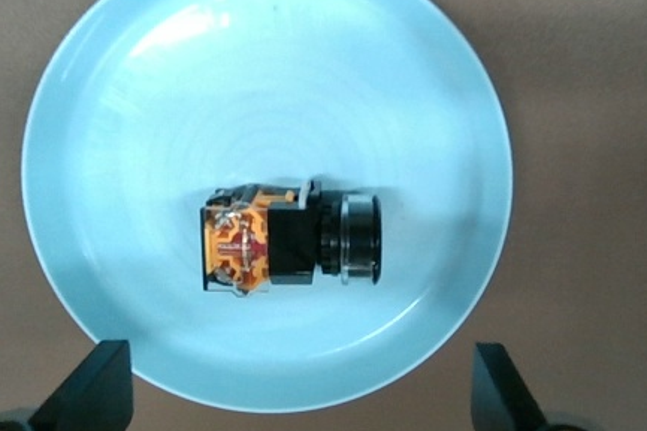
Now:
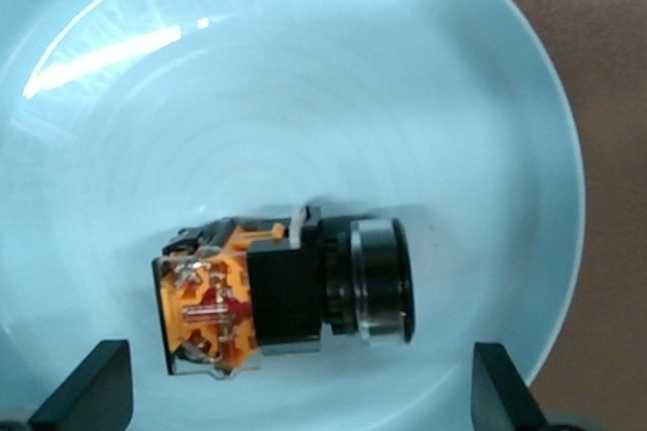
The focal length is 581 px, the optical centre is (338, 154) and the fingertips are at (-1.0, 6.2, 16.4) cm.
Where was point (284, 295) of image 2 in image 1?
[291, 241]
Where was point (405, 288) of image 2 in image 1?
[376, 244]
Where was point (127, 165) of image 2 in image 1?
[182, 138]
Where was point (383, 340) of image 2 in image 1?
[358, 280]
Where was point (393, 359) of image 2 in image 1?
[365, 298]
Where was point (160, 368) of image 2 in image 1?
[197, 286]
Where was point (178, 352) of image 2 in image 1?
[211, 275]
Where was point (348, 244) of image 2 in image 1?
[339, 210]
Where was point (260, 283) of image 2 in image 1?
[275, 232]
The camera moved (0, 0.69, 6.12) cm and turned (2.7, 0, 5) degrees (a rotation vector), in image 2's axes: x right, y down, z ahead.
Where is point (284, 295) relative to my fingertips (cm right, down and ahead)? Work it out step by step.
Same point in image 1: (291, 241)
Lens distortion: small
Corrected for the turn = (291, 241) rotated by (-2.7, 0, -5) degrees = (300, 273)
Disparity in y = 273 - 295 = -22 px
Pixels from centre = 273 - 154 = 119 px
Depth = (focal length × move down - pixels from centre × move ahead) / disparity = (581 × 0.69 - 119 × 6.12) / (-22) = (400.89 - 728.28) / (-22) = -327.39 / (-22) = 14.9 cm
Right of the camera = (x - centre x) × depth / focal length = (284 - 338) × 14.9 / 581 = -1.4 cm
Down from the camera = (y - centre y) × depth / focal length = (295 - 154) × 14.9 / 581 = 3.6 cm
From the fingertips = (right, down, depth) - fingertips = (-1.4, 3.6, 14.9) - (-1.0, 6.2, 16.4) = (-0.4, -2.6, -1.5) cm
Would the fingertips close on that exact spot? no
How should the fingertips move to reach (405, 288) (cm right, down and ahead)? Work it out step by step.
Same point in image 1: (376, 244)
Lens distortion: small
Corrected for the turn = (376, 244) rotated by (-2.7, 0, -5) degrees = (385, 269)
Disparity in x = 385 - 405 = -20 px
Pixels from centre = 385 - 338 = 47 px
Depth = (focal length × move right - pixels from centre × move ahead) / disparity = (581 × 0 - 47 × 6.12) / (-20) = (0 - 287.64) / (-20) = -287.64 / (-20) = 14.4 cm
Right of the camera = (x - centre x) × depth / focal length = (405 - 338) × 14.4 / 581 = 1.7 cm
Down from the camera = (y - centre y) × depth / focal length = (288 - 154) × 14.4 / 581 = 3.3 cm
From the fingertips = (right, down, depth) - fingertips = (1.7, 3.3, 14.4) - (-1.0, 6.2, 16.4) = (2.7, -2.9, -2.0) cm
Would the fingertips close on that exact spot? no
